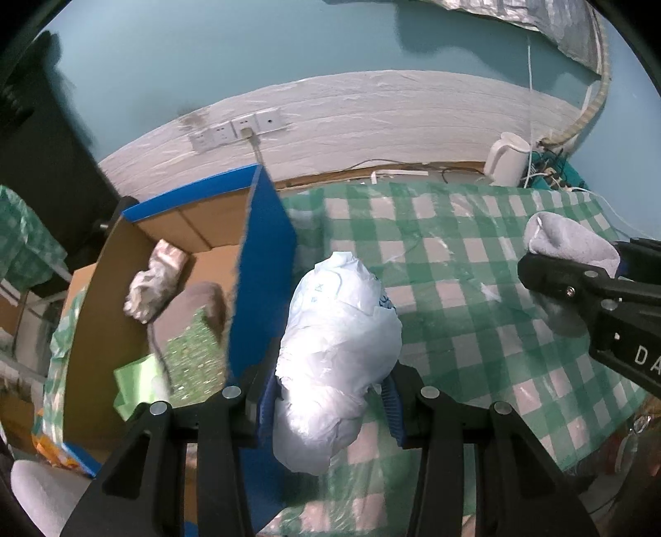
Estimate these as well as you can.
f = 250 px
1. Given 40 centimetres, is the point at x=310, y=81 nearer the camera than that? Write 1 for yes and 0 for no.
0
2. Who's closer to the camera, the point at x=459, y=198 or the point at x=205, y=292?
The point at x=205, y=292.
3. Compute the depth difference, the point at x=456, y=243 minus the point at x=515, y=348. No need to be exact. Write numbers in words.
Seven centimetres.
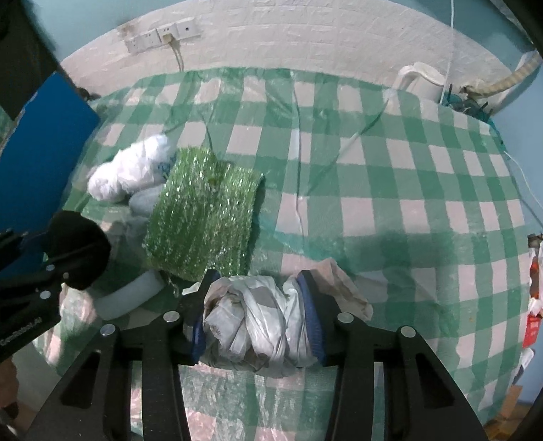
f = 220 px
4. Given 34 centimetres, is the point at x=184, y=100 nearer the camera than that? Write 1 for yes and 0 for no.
1
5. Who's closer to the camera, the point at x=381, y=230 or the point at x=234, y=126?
The point at x=381, y=230.
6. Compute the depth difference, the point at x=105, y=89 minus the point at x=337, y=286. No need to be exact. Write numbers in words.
Sixty-three centimetres.
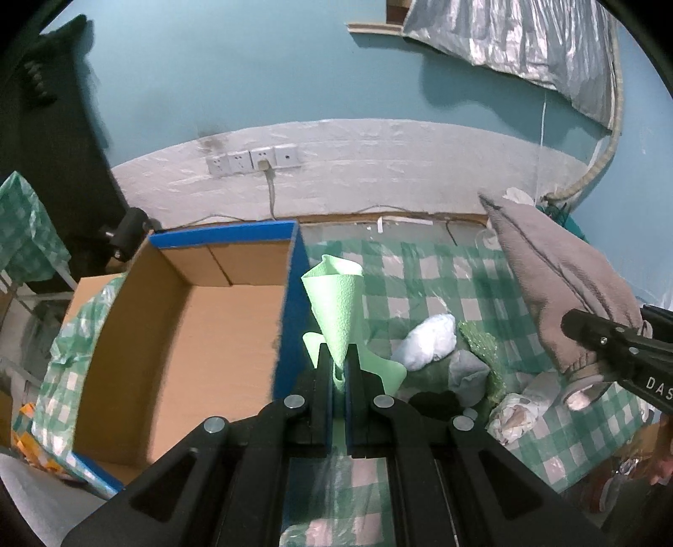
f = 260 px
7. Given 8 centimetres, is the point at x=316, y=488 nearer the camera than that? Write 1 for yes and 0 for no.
0
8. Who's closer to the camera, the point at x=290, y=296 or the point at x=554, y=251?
The point at x=554, y=251.
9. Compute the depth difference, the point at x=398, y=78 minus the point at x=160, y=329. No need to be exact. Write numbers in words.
Twenty-six centimetres.
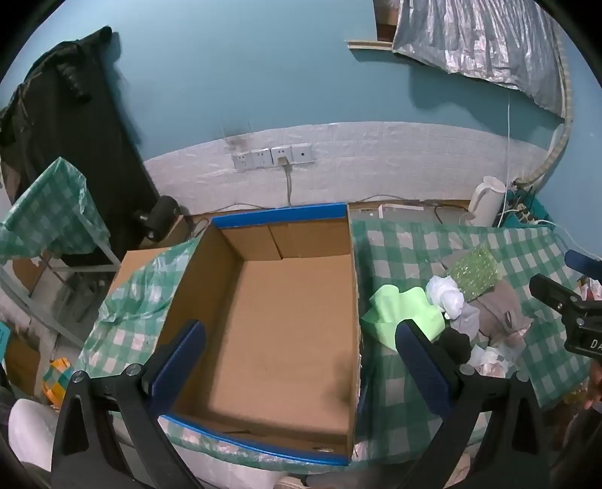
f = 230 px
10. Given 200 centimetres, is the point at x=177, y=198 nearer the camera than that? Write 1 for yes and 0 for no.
1
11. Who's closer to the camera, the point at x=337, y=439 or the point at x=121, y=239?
The point at x=337, y=439.
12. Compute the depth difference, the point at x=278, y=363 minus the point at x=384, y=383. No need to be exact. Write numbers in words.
Five centimetres.
